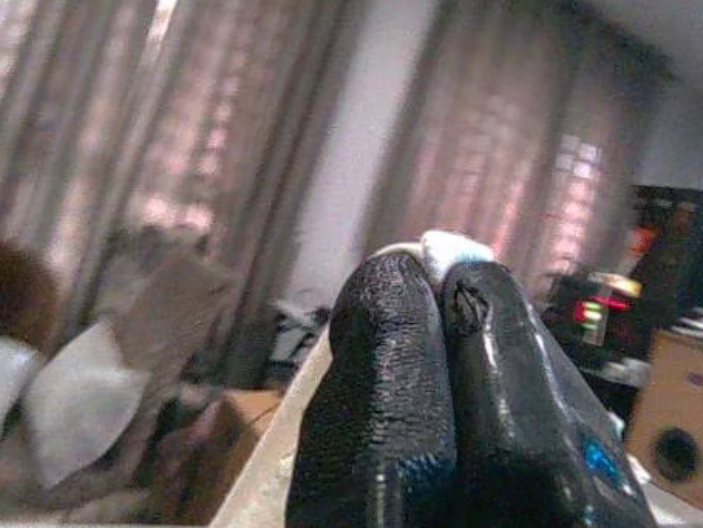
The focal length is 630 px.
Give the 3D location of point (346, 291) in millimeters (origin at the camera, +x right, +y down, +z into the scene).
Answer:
(0, 4, 83)

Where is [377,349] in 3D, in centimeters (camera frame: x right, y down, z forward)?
(0.3, 0.9, 6.7)

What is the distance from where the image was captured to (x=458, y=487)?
62 millimetres

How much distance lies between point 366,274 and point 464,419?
0.03 m

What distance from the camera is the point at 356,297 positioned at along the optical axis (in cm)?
7.9

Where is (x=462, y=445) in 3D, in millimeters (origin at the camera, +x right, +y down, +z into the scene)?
(11, 18, 63)

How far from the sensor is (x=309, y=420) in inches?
2.64

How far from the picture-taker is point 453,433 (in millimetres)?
63

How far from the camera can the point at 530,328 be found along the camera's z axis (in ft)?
0.24

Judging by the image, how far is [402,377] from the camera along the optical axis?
64 mm

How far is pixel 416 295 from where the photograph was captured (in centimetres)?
7.8

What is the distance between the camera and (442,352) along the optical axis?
0.07 m

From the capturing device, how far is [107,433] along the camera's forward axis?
3.784 ft
